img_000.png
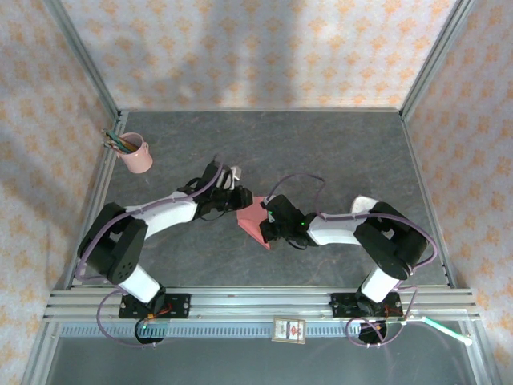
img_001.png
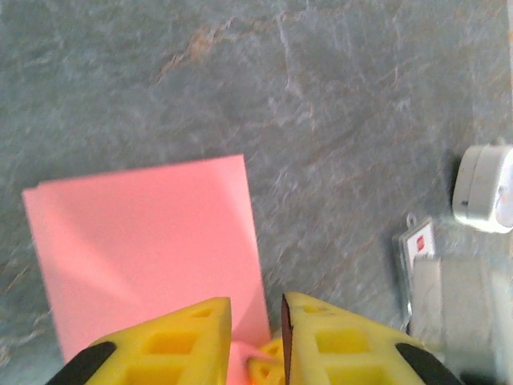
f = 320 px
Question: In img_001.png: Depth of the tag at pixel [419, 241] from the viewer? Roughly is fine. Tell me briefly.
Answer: Approximately 28 centimeters.

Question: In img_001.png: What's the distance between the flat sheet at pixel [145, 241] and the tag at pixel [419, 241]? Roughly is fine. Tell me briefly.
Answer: Approximately 24 centimeters.

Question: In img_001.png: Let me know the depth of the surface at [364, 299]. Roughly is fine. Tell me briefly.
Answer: About 25 centimeters from the camera.

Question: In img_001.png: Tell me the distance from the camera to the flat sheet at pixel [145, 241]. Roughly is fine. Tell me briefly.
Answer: Roughly 14 centimeters.

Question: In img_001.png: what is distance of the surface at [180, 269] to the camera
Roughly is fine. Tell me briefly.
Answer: Approximately 15 centimeters.

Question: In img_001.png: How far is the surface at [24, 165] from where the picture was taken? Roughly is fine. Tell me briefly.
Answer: 12 centimeters or so.

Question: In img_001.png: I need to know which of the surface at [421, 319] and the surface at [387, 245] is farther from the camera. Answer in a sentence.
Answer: The surface at [387, 245], it's more distant.

